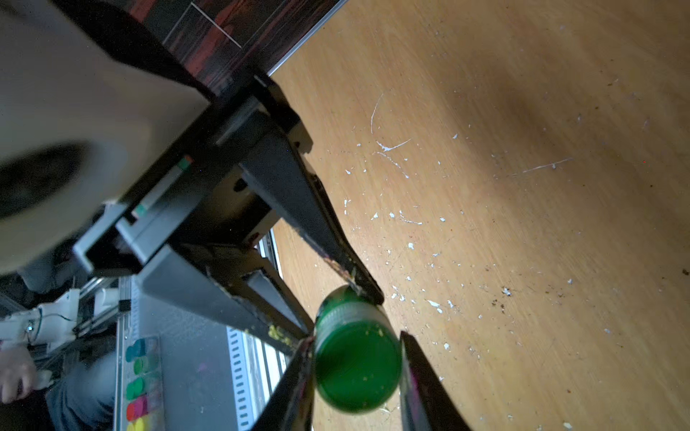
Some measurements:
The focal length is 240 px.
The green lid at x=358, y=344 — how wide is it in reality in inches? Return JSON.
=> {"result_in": 1.1}
